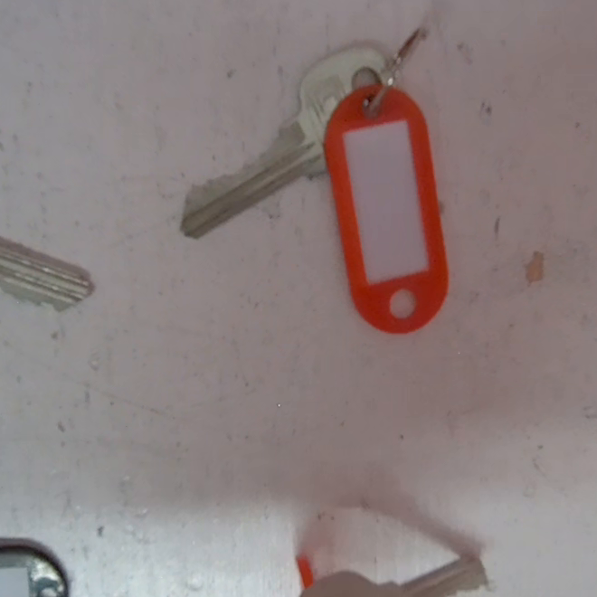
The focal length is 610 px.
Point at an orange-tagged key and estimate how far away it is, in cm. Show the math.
Pixel: (378, 145)
Edge pixels: (333, 191), (434, 180)
Apparent size = sqrt((434 - 333)^2 + (191 - 180)^2) = 102 px
True size: about 2.2 cm
Distance from the camera = focal length * true size / apparent size = 610 * 2.2 / 102 = 13.2 cm
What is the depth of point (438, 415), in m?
0.14
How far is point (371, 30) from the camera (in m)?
0.13
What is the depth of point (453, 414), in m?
0.14
